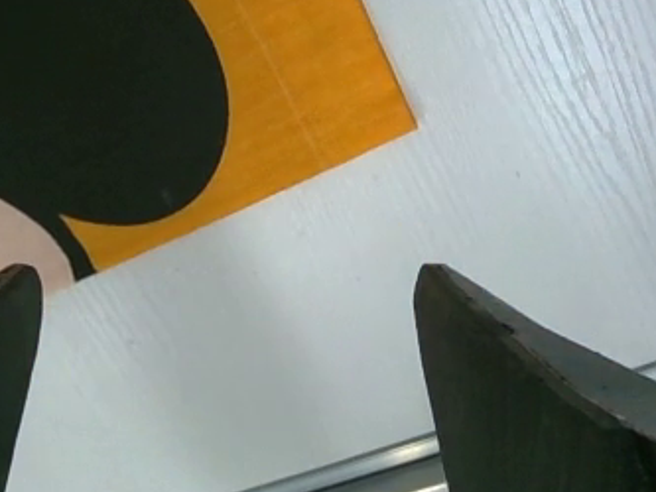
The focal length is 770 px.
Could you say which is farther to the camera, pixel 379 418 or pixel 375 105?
pixel 379 418

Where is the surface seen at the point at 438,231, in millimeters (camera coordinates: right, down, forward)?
(50, -7, 362)

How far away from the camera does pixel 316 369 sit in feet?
1.298

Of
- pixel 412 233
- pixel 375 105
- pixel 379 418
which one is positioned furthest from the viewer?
pixel 379 418

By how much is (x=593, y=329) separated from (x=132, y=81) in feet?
0.797

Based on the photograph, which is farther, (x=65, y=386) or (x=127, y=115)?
(x=65, y=386)

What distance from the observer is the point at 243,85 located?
1.104 ft

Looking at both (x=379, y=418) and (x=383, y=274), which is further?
(x=379, y=418)

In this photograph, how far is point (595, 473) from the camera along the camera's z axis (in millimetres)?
82

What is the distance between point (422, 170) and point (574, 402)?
26.7 cm

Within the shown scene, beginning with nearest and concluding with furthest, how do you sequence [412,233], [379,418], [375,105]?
[375,105], [412,233], [379,418]

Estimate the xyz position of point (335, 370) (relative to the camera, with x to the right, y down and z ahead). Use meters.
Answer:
(0.003, 0.062, 0.395)

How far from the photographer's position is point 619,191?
35.2cm

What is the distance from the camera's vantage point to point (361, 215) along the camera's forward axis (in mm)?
361

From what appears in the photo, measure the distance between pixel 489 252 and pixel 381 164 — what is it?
66 millimetres

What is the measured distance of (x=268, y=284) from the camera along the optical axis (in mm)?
378

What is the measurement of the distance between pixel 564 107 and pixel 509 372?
0.842ft

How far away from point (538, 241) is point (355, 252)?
0.271 ft

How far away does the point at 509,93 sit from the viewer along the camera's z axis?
0.336m

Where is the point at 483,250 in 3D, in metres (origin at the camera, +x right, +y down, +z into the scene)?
(0.071, 0.002, 0.366)

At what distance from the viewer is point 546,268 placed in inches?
14.49

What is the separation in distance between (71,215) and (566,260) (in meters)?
0.233

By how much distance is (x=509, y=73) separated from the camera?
332mm
